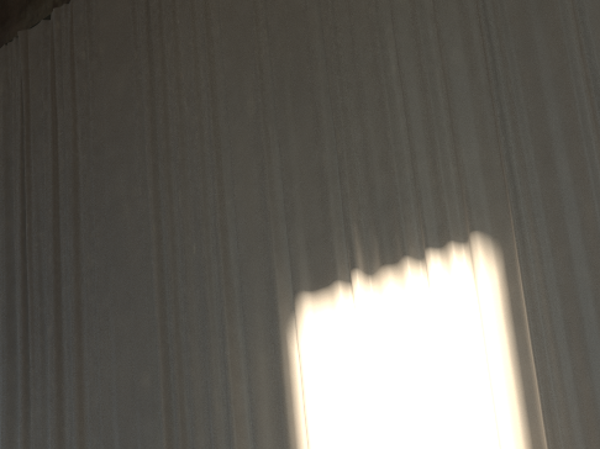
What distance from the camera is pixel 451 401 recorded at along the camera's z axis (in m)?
8.04

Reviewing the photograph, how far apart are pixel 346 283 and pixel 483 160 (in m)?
1.42

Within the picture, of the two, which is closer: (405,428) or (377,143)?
(405,428)

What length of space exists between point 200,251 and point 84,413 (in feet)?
6.57

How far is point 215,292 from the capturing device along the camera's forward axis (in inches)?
385

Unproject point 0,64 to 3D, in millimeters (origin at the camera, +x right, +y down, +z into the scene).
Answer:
(-3445, -1828, 12704)

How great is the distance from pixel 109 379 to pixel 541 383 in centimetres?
437

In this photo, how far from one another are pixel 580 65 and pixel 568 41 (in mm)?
218

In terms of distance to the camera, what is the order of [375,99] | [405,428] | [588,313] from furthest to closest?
1. [375,99]
2. [405,428]
3. [588,313]

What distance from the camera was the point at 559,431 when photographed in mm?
7541

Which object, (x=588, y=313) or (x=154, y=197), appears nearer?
(x=588, y=313)

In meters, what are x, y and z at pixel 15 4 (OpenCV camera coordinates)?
(-3.36, -2.57, 13.16)

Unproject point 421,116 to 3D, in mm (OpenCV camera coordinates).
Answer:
(948, -828, 9030)

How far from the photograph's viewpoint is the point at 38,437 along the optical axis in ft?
34.7

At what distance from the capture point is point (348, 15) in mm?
9791

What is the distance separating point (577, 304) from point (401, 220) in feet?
5.37

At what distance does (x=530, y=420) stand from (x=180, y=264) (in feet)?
12.5

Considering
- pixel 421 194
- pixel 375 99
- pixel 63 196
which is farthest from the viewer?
pixel 63 196

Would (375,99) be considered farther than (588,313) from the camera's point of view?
Yes

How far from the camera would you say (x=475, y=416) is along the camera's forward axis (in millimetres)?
7896

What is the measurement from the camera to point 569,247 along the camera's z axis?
7919 millimetres

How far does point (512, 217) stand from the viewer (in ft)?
26.9

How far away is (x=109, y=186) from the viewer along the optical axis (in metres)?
11.0
